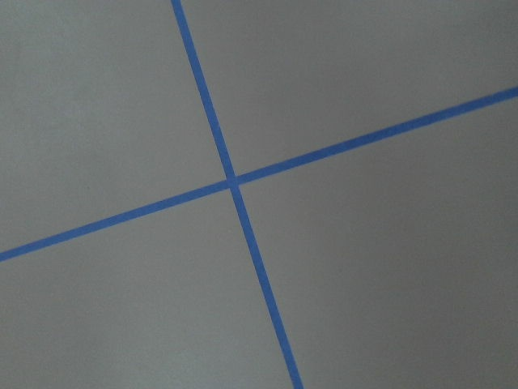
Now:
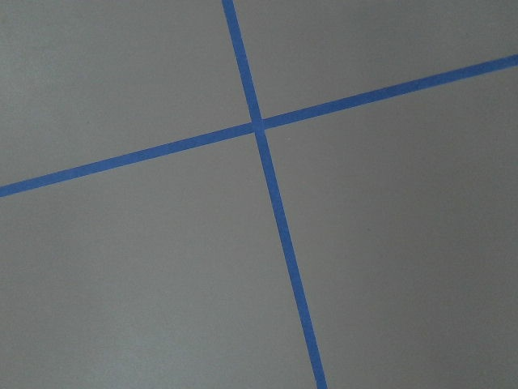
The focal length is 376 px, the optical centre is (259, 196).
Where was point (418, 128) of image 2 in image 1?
[377, 175]
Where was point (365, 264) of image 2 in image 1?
[338, 303]
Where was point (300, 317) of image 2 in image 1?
[282, 353]
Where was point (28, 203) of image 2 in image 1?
[43, 260]
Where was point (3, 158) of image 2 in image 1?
[21, 222]
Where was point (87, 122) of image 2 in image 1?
[88, 188]
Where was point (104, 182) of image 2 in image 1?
[104, 239]
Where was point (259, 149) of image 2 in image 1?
[235, 203]
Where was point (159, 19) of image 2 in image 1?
[143, 96]
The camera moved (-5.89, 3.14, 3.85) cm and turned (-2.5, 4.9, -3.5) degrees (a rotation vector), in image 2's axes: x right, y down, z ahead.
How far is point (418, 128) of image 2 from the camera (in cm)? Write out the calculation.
Match in image 1: (377, 175)
Lens distortion: small
Corrected for the turn = (377, 175) rotated by (2.5, -4.9, 3.5) degrees = (344, 165)
Disparity in x = 344 - 418 = -74 px
Pixels from centre = 344 - 259 = 85 px
Depth = (focal length * move right - pixels from centre * move ahead) / disparity = (376 * (-5.89) - 85 * 3.85) / (-74) = (-2214.64 - 327.25) / (-74) = -2541.89 / (-74) = 34.3 cm
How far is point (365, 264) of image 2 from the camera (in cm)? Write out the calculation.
Match in image 1: (338, 303)
Lens distortion: small
Corrected for the turn = (338, 303) rotated by (2.5, -4.9, 3.5) degrees = (298, 288)
Disparity in x = 298 - 365 = -67 px
Pixels from centre = 298 - 259 = 39 px
Depth = (focal length * move right - pixels from centre * move ahead) / disparity = (376 * (-5.89) - 39 * 3.85) / (-67) = (-2214.64 - 150.15) / (-67) = -2364.79 / (-67) = 35.3 cm
